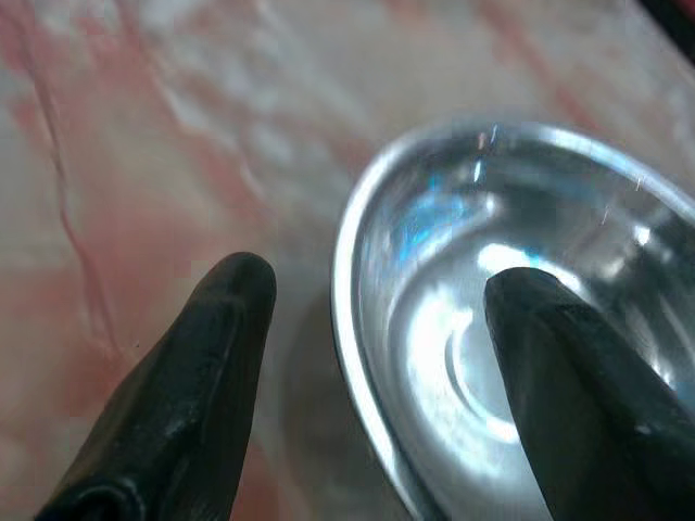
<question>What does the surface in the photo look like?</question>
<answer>It is a pale surface with blotchy reddish-pink, marble-like patterning.</answer>
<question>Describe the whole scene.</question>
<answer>A shiny, round metal bowl sits on a pale surface with reddish, marble-like patches. Two dark gripper fingers reach in from the bottom of the view, one over the bowl and the other to the left of it. The bowl looks empty and has bright reflections on its inside.</answer>
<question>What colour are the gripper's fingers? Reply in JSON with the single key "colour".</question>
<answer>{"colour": "black"}</answer>
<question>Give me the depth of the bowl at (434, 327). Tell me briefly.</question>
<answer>Close to 15.3 cm.</answer>
